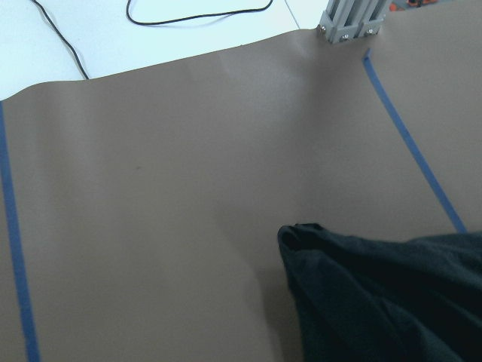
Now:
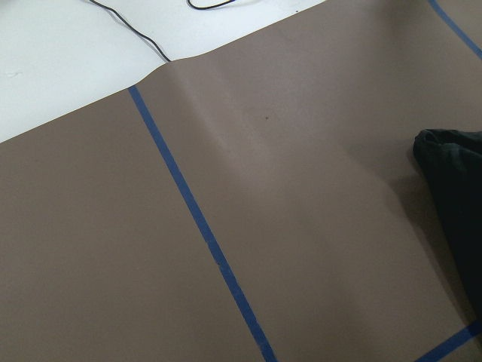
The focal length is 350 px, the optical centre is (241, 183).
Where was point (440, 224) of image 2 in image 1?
[298, 336]
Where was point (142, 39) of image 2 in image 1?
[65, 45]
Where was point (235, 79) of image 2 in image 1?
[117, 115]
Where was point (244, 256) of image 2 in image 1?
[54, 335]
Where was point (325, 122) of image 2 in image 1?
[203, 185]
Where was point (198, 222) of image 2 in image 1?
[15, 282]
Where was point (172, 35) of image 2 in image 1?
[98, 47]
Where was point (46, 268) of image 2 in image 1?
out of view
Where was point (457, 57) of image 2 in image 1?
[377, 135]
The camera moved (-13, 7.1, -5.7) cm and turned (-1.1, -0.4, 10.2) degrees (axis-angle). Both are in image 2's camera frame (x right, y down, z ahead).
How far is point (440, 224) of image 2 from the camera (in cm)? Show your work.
In image 1: (298, 336)
Lens distortion: small
Without the rotation = (298, 336) rotated by (1.1, 0.4, -10.2) degrees = (325, 316)
Shift in x = 325 - 440 = -115 px
Pixels from centre = 325 - 241 = 84 px
Depth = (focal length × move right - pixels from centre × move ahead) / shift = (350 × (-13) - 84 × (-5.7)) / (-115) = (-4550 - (-478.8)) / (-115) = -4071.2 / (-115) = 35.4 cm
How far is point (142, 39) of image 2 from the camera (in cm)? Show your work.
In image 1: (65, 45)
Lens distortion: small
Without the rotation = (65, 45) rotated by (1.1, 0.4, -10.2) degrees = (45, 71)
Shift in x = 45 - 142 = -97 px
Pixels from centre = 45 - 241 = -196 px
Depth = (focal length × move right - pixels from centre × move ahead) / shift = (350 × (-13) - (-196) × (-5.7)) / (-97) = (-4550 - 1117.2) / (-97) = -5667.2 / (-97) = 58.4 cm
